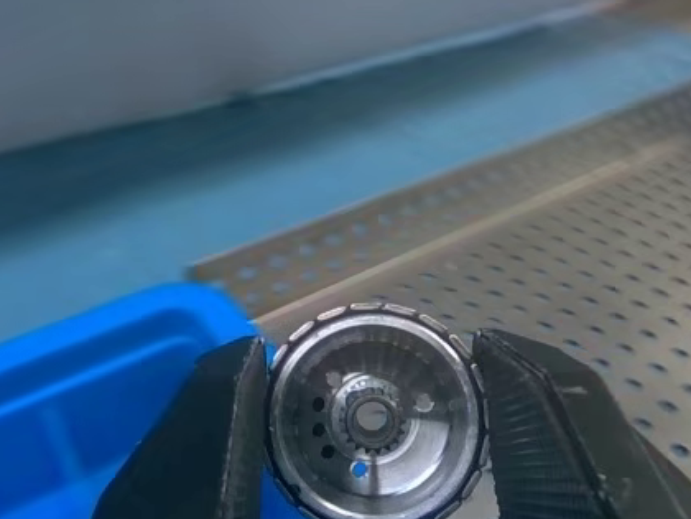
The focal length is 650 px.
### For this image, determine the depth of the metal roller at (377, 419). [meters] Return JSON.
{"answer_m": 0.105}

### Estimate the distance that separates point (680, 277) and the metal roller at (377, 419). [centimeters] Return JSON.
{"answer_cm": 25.2}

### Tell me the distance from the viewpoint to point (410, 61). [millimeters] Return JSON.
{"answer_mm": 575}

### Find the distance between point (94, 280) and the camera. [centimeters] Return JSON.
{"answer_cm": 31.8}

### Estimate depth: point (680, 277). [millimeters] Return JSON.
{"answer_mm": 307}

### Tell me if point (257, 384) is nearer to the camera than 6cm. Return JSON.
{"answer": false}

